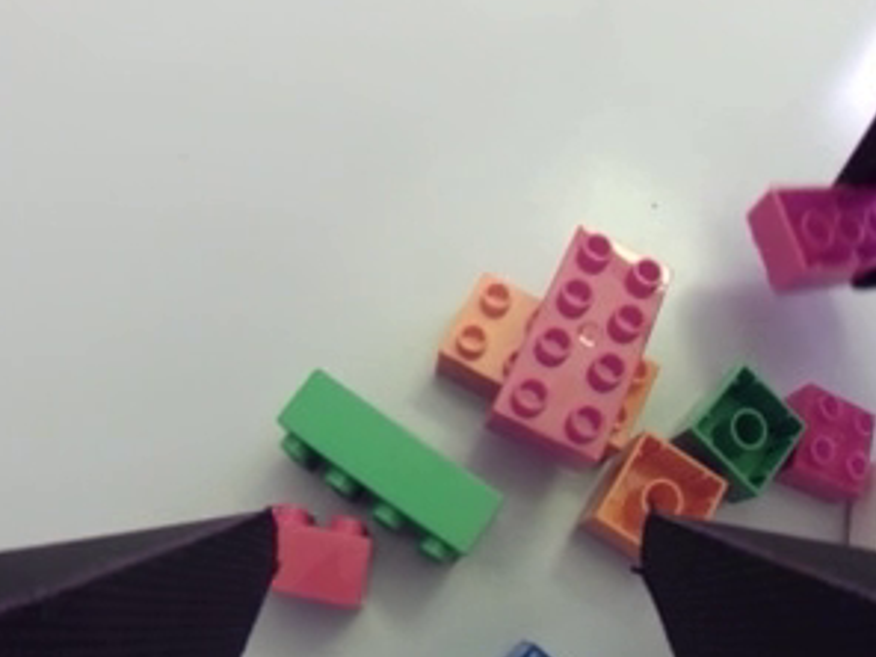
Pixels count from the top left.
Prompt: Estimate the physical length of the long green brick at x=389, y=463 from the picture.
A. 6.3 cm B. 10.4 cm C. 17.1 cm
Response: A. 6.3 cm

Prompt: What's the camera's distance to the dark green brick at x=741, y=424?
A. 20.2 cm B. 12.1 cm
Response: A. 20.2 cm

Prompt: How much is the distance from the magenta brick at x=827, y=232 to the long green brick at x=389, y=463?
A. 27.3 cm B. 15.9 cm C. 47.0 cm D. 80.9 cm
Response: B. 15.9 cm

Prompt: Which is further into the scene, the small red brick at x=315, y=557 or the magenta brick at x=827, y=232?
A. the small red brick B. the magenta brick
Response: B. the magenta brick

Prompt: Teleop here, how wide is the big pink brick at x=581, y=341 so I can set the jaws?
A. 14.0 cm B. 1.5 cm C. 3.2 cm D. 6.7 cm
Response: C. 3.2 cm

